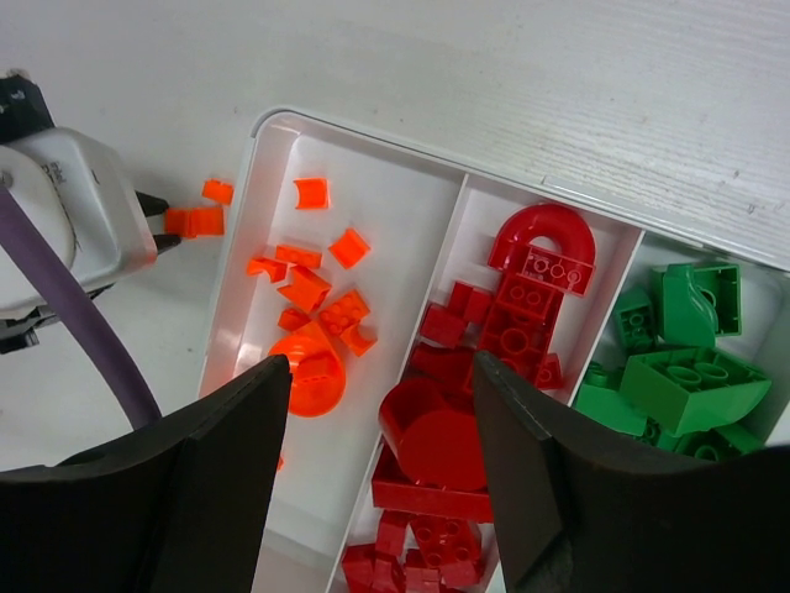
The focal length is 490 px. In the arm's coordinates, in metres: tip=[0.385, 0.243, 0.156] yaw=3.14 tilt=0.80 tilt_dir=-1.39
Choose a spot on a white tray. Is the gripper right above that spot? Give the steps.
White tray: at (428, 215)
Where the gripper would land: (423, 320)
Error right in the image ≈ 0.001 m
Error up in the image ≈ 0.053 m
Image right, in the arm's axes = (cos(yaw), sin(yaw)) = (cos(3.14), sin(3.14)) = (-1.000, 0.002)
Image up, in the arm's axes = (-sin(yaw), cos(yaw)) = (-0.002, -1.000)
Move = error right × image right + error up × image up = 0.001 × (-1.000, 0.002) + 0.053 × (-0.002, -1.000) = (-0.001, -0.053) m
Goal = tip + move = (0.385, 0.243) + (-0.001, -0.053) = (0.384, 0.190) m
Length of the move = √((-0.001)² + (-0.053)²) = 0.053 m
Lined up (within 0.02 m)? 0.053 ≥ 0.02, so no
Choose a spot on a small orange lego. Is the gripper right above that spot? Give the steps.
Small orange lego: at (298, 256)
Where the gripper would land: (423, 320)
Error right in the image ≈ -0.070 m
Error up in the image ≈ 0.033 m
Image right, in the arm's axes = (cos(yaw), sin(yaw)) = (cos(3.14), sin(3.14)) = (-1.000, 0.002)
Image up, in the arm's axes = (-sin(yaw), cos(yaw)) = (-0.002, -1.000)
Move = error right × image right + error up × image up = -0.070 × (-1.000, 0.002) + 0.033 × (-0.002, -1.000) = (0.070, -0.033) m
Goal = tip + move = (0.385, 0.243) + (0.070, -0.033) = (0.455, 0.210) m
Length of the move = √(0.070² + (-0.033)²) = 0.077 m
Lined up (within 0.02 m)? 0.077 ≥ 0.02, so no
